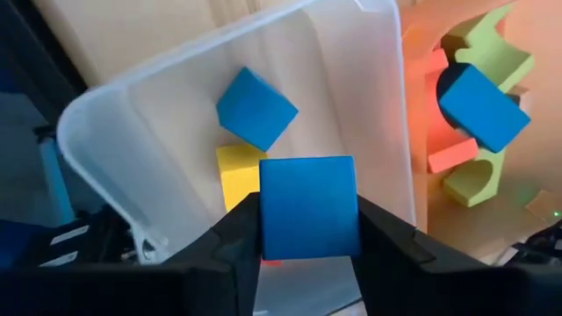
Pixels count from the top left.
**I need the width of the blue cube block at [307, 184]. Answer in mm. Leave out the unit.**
29

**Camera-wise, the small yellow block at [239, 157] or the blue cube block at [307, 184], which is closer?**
blue cube block

